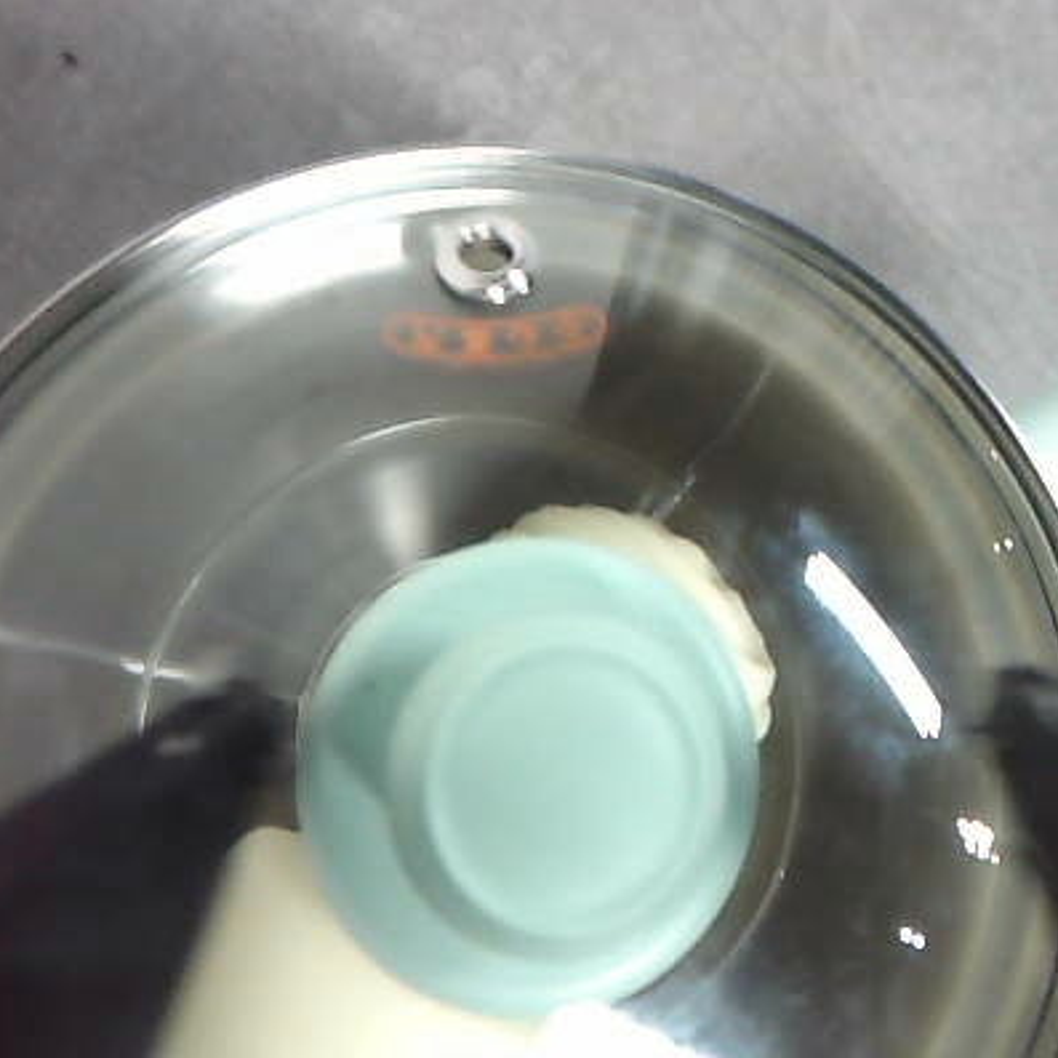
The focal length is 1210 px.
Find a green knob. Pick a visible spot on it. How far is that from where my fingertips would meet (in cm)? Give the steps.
Where the fingertips would meet: at (639, 710), depth ≈ 12.3 cm
Green knob: at (544, 768), depth ≈ 10.5 cm
Forward = object depth - fingertip depth = 10.5 - 12.3 = -1.8 cm
Right of the fingertips ≈ -0.8 cm
Down from the fingertips ≈ 0.1 cm
Straight-line distance = sqrt(forward^2 + right^2 + down^2) = sqrt((-1.8)^2 + (-0.8)^2 + 0.1^2) = 2.0 cm
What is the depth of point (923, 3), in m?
0.347
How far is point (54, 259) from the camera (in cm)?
28.7
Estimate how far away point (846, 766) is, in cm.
18.4
